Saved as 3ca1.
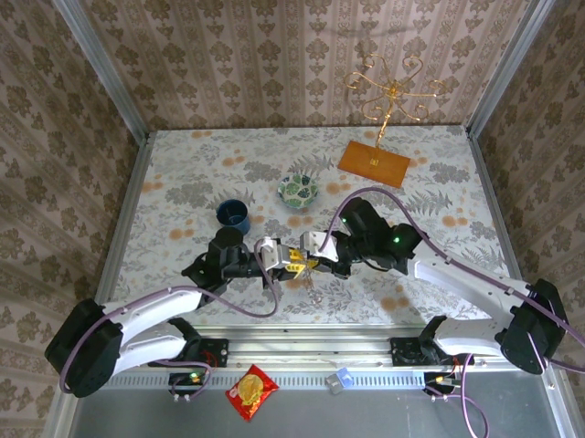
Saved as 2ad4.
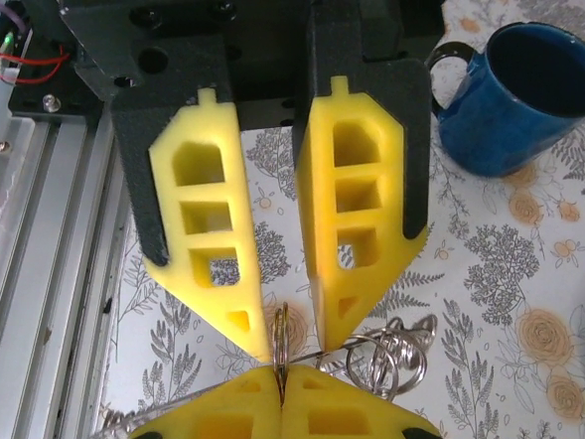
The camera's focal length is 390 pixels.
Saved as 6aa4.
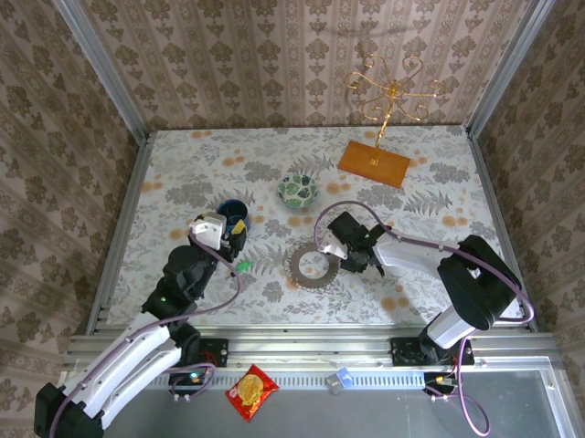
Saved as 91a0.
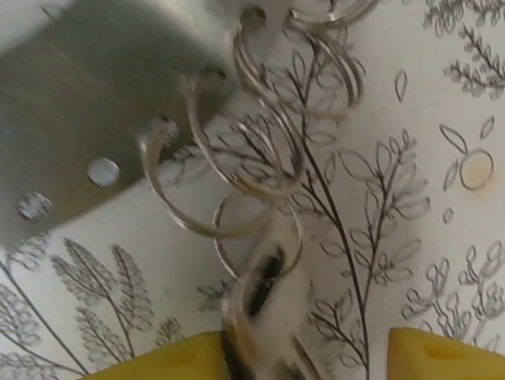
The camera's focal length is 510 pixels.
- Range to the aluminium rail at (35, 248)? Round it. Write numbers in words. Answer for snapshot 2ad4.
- twenty-seven centimetres
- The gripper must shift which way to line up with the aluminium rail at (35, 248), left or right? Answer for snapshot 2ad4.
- left
